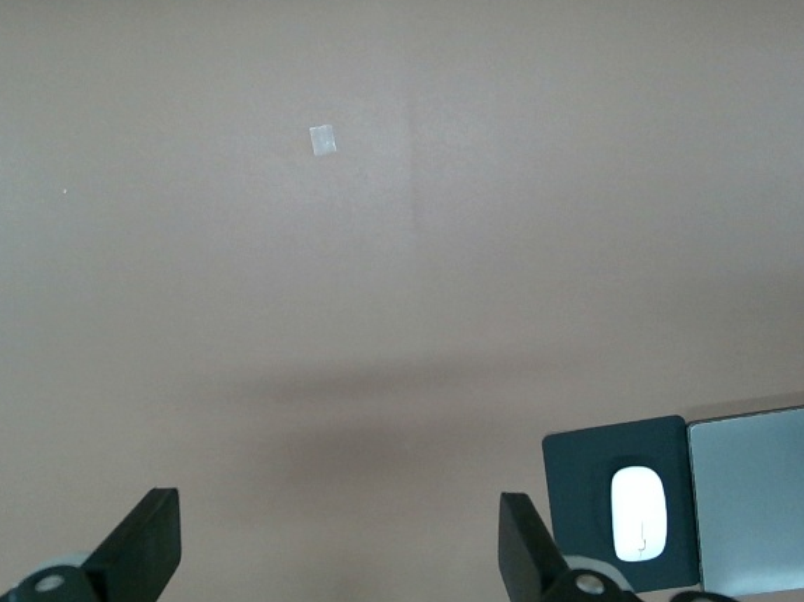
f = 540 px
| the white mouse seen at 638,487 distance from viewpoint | 60.3 centimetres |
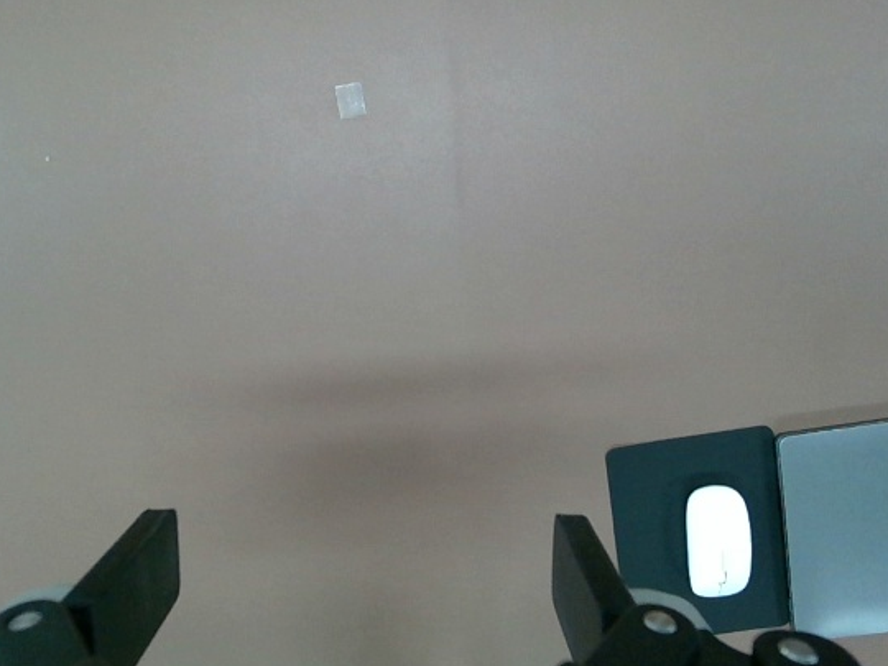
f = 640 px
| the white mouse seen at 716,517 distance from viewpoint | 60.3 centimetres |
